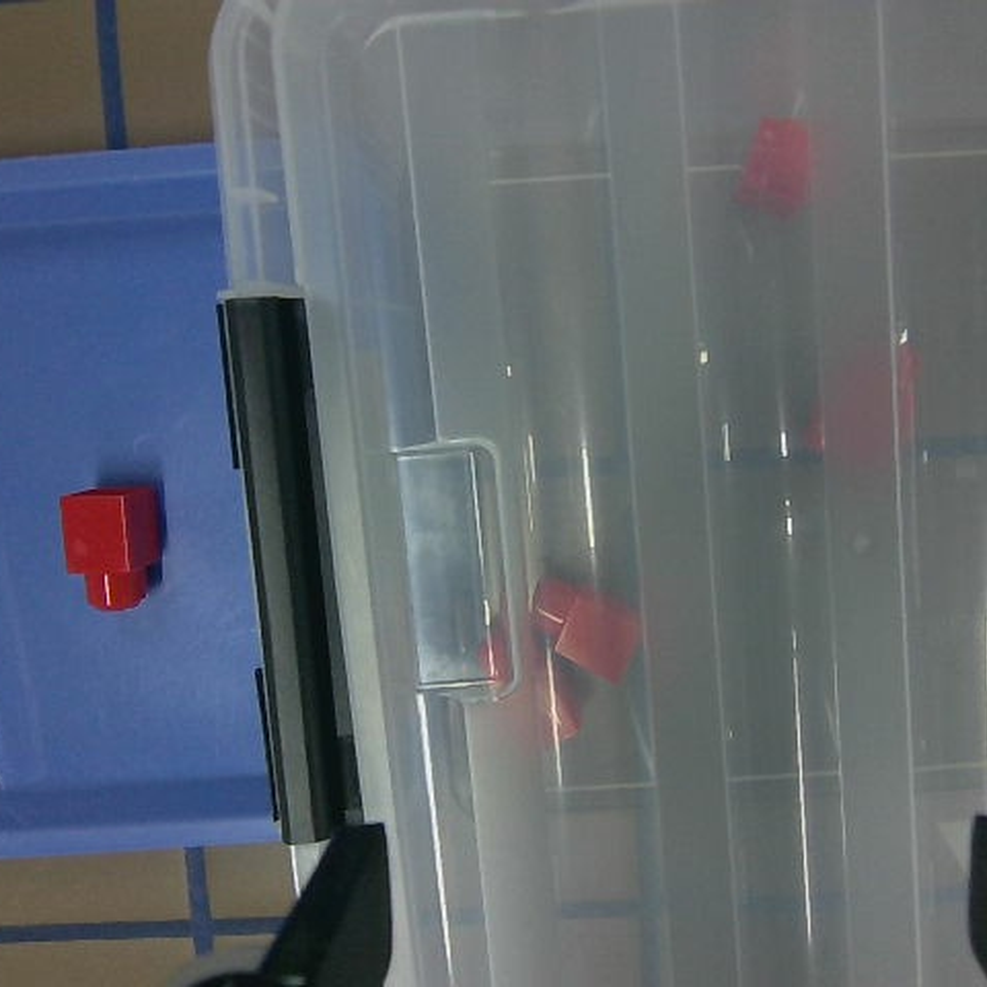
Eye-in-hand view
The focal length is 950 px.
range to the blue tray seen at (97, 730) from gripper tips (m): 0.43
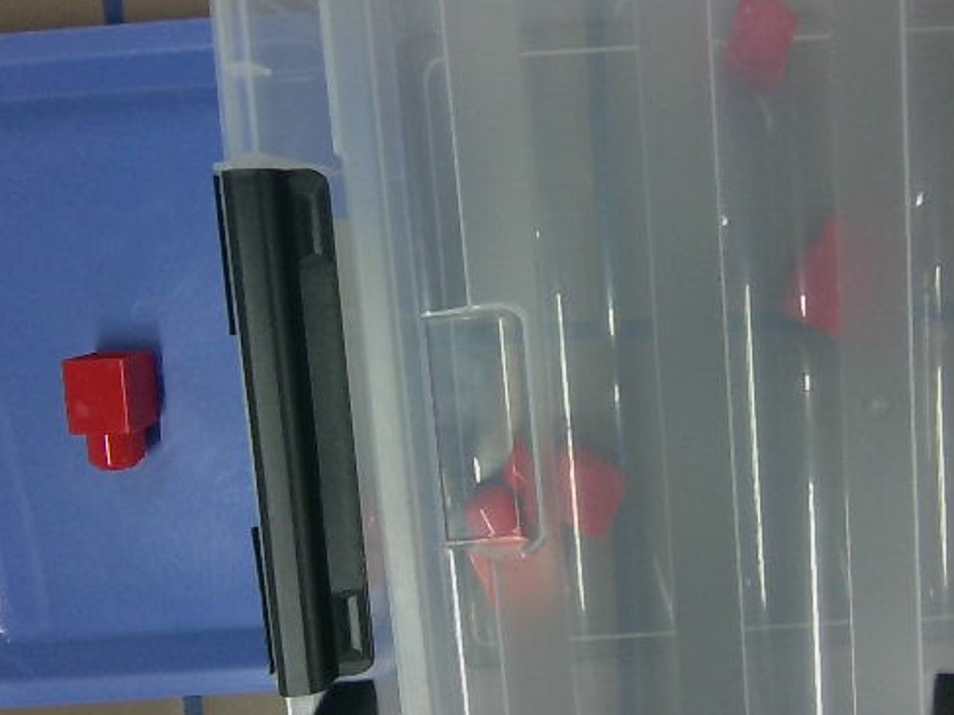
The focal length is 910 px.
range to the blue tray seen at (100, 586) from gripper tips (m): 0.43
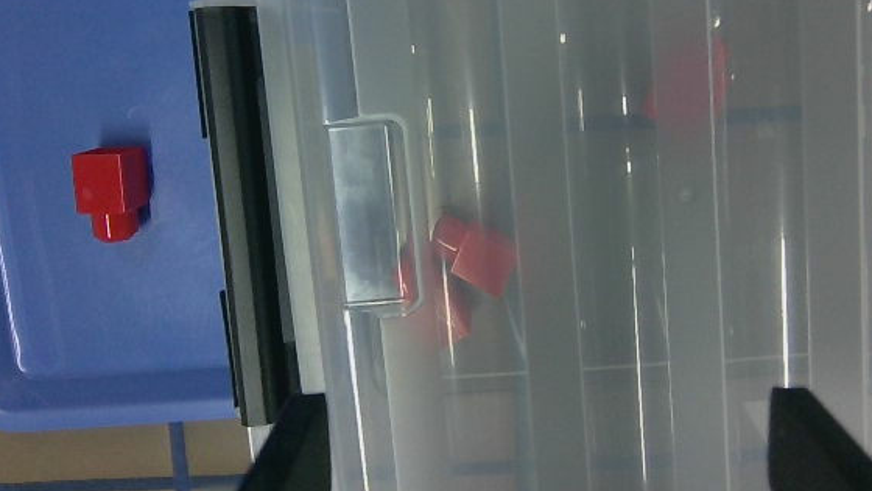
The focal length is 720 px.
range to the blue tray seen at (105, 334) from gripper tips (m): 0.43
